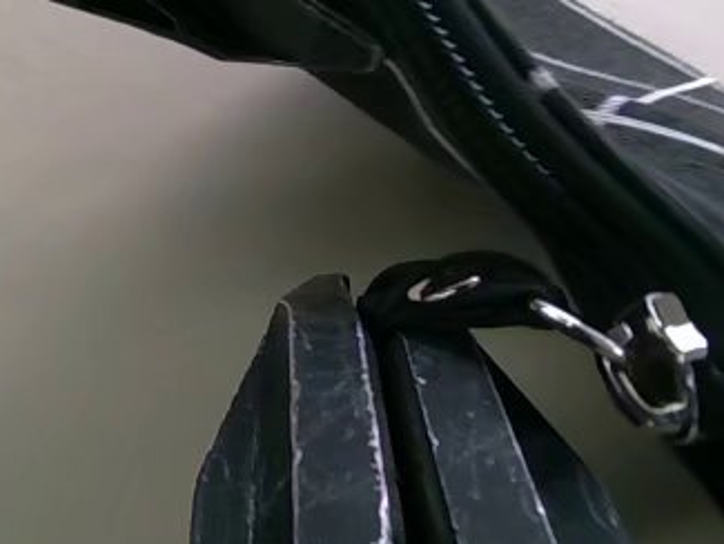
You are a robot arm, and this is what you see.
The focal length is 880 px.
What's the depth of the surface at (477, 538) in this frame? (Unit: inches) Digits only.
2.4
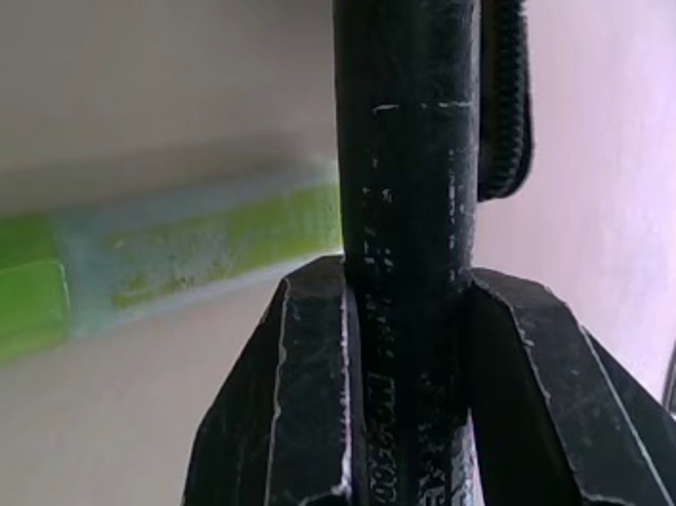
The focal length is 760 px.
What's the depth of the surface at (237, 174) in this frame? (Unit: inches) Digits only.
6.2
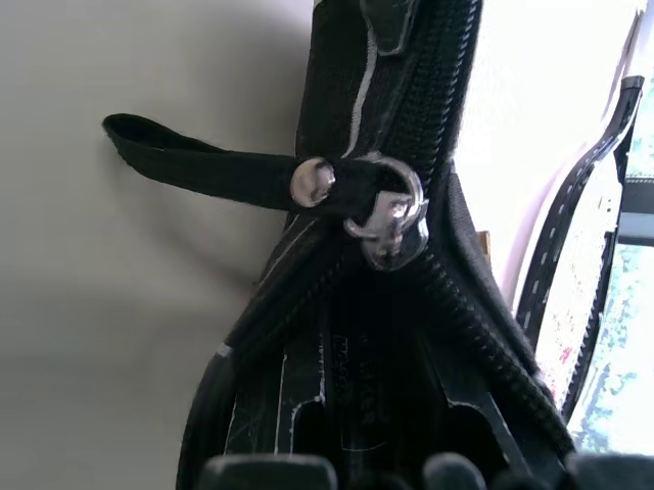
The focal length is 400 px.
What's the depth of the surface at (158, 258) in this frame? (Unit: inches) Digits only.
4.1
